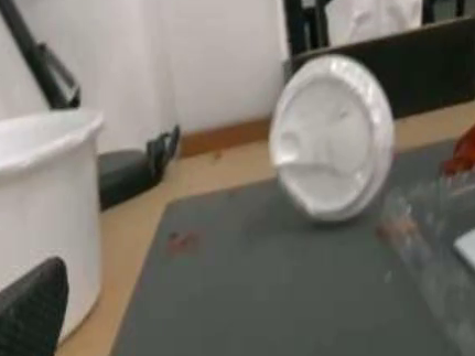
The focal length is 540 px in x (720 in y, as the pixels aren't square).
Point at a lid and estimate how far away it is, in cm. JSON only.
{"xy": [331, 128], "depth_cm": 37.9}
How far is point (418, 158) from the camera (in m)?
0.506
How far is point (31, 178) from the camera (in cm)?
28.4
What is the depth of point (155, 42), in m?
0.752
